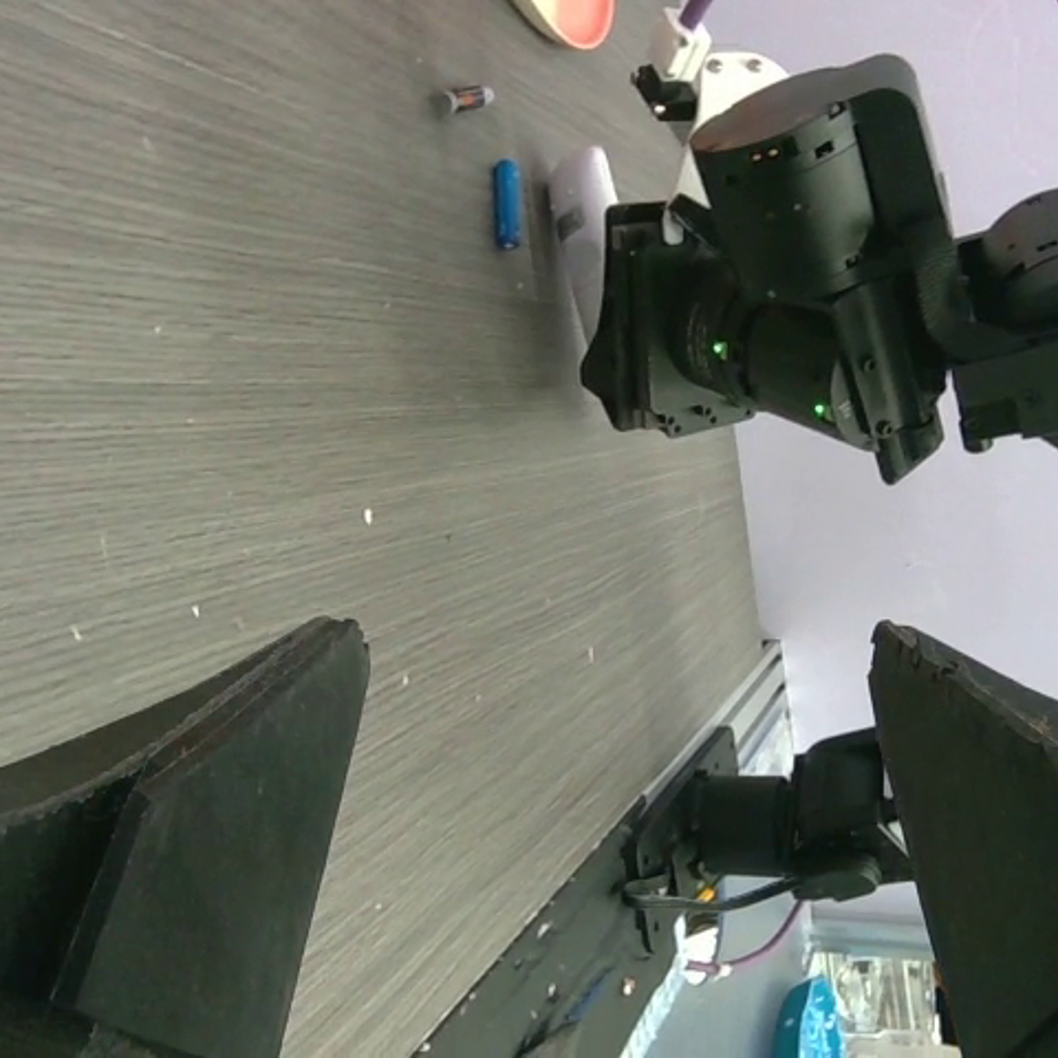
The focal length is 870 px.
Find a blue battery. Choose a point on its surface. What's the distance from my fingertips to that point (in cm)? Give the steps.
Where the fingertips would meet: pixel (617, 639), depth ~ 14.9 cm
Blue battery: pixel (505, 175), depth ~ 41.2 cm
Ahead = object depth - fingertip depth = 41.2 - 14.9 = 26.3 cm
Right of the fingertips ~ -5.9 cm
Down from the fingertips ~ -18.9 cm
Distance = sqrt(ahead**2 + right**2 + down**2) = sqrt(26.3**2 + (-5.9)**2 + (-18.9)**2) = 32.9 cm
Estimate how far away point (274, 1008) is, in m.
0.111
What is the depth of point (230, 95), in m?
0.265
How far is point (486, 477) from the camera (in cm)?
38.2
